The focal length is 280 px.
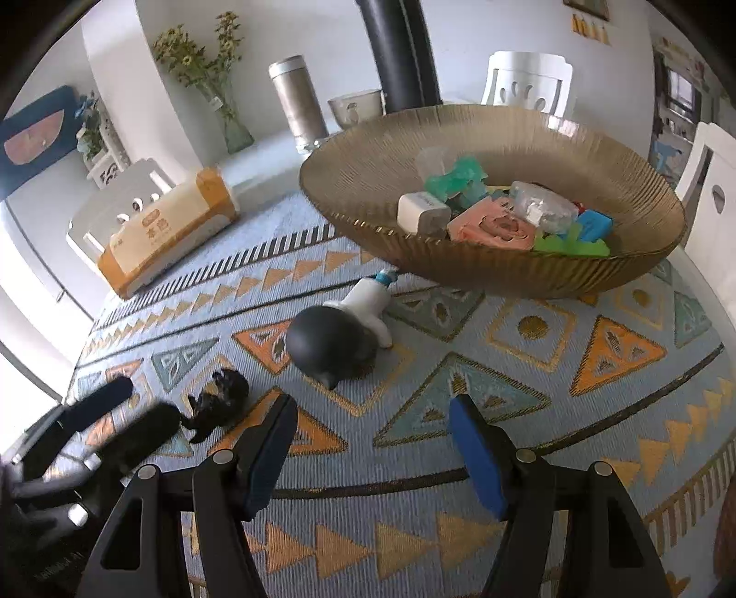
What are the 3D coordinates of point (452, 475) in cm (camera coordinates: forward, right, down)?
(10.4, 3.4, 6.3)

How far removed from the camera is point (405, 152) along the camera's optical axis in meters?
0.228

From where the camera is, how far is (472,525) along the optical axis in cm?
8.9

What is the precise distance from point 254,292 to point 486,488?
0.200 m

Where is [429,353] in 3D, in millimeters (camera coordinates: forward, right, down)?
(143, 30, 13)

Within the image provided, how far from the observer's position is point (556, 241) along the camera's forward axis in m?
0.117

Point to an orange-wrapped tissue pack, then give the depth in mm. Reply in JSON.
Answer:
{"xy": [170, 230], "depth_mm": 251}

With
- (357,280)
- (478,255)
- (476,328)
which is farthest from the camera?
(357,280)

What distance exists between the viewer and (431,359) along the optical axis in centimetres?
14.0

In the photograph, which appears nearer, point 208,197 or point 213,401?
point 213,401

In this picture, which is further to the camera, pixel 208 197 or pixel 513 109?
pixel 208 197

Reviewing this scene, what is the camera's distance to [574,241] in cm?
11.4

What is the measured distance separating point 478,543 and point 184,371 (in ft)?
0.687

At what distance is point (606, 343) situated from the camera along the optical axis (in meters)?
0.118

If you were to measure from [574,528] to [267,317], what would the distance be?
0.200 m

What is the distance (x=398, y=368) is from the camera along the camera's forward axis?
14.2 cm

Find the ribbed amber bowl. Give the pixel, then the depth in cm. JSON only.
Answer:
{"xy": [460, 276], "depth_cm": 10.8}

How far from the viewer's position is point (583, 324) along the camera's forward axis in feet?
0.423

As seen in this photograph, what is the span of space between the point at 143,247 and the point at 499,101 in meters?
0.851
